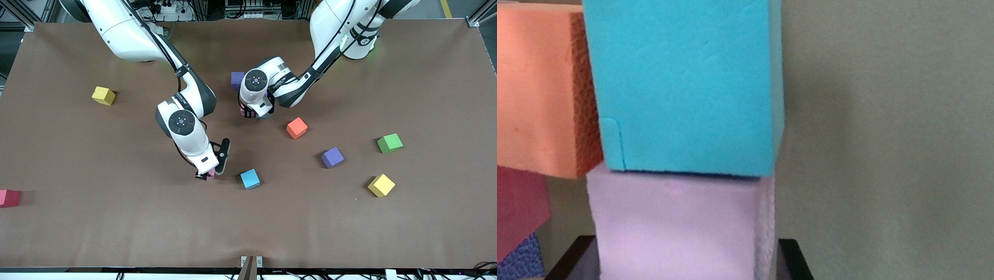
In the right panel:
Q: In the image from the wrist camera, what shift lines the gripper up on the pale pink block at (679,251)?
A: Left by 0.001 m / up by 0.018 m
